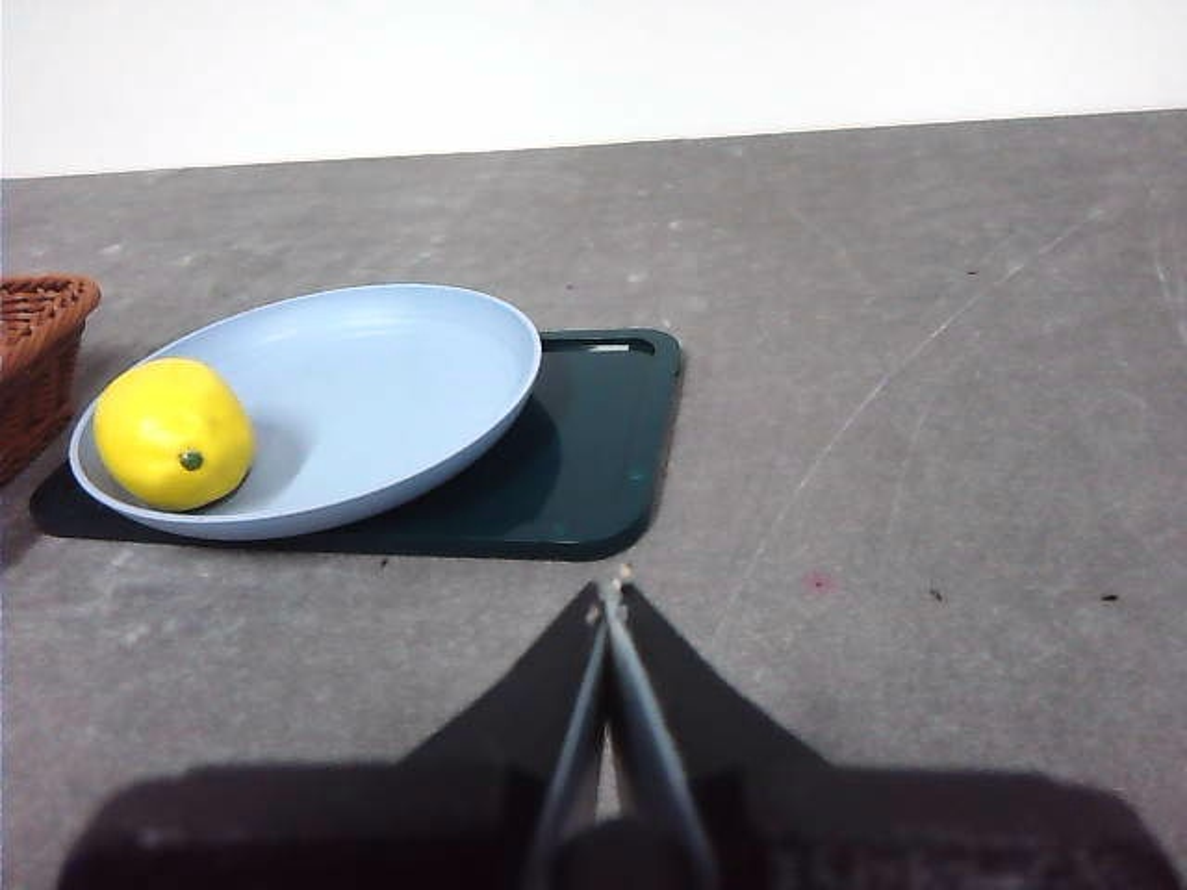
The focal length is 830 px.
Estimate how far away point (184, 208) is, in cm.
69.2
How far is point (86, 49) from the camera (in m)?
0.74
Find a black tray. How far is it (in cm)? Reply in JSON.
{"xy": [566, 486], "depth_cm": 33.4}
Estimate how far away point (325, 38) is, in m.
0.71
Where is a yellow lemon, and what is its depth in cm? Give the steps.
Position in the image: (175, 440)
Opposite edges: (132, 367), (213, 501)
Apparent size = sqrt((213 - 132)^2 + (501 - 367)^2) = 157 px
Actual size ≈ 6.1 cm
Distance from the camera = focal length * actual size / apparent size = 830 * 6.1 / 157 = 32.2 cm
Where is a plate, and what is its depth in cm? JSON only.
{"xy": [377, 390], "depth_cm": 39.7}
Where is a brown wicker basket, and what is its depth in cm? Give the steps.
Position in the image: (47, 306)
Opposite edges: (50, 275), (50, 442)
Apparent size = 442 - 275 = 167 px
Actual size ≈ 8.3 cm
Distance from the camera = focal length * actual size / apparent size = 830 * 8.3 / 167 = 41.3 cm
